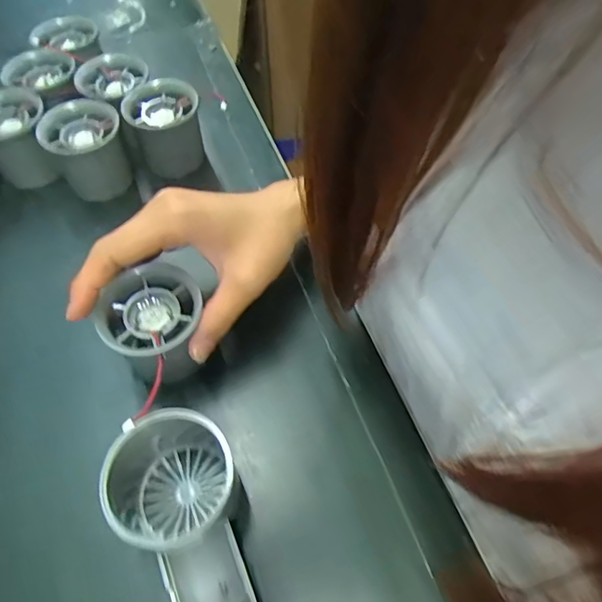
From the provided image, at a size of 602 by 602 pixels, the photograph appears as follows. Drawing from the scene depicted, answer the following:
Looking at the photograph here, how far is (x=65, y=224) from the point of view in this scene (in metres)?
0.359

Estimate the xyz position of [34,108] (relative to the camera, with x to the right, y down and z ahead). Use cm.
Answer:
(-20.0, -14.4, 34.9)

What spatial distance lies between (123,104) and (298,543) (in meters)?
0.356

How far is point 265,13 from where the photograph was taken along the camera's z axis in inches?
16.78

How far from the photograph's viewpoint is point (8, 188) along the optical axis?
0.360 m

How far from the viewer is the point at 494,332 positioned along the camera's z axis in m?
0.155

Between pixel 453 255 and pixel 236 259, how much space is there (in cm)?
12.5

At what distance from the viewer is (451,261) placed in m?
0.158

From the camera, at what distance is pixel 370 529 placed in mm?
360

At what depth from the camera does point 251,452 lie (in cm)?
37.6

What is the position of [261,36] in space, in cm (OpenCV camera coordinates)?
(-3.8, -25.5, 44.8)

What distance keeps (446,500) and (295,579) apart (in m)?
0.159

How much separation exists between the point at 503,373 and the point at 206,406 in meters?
0.264

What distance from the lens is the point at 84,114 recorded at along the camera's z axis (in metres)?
0.345

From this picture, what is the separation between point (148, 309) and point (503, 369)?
0.608 ft

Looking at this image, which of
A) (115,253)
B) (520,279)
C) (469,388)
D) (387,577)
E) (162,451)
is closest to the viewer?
(520,279)

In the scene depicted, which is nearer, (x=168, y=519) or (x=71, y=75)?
(x=168, y=519)

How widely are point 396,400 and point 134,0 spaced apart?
1.750 ft

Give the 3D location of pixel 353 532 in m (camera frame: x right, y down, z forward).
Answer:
(0.041, 0.179, 0.360)

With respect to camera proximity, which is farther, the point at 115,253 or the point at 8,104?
the point at 8,104

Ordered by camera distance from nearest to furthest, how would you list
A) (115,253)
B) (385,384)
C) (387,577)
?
(115,253) → (385,384) → (387,577)

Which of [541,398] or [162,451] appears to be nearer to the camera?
[541,398]

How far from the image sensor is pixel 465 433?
190 millimetres
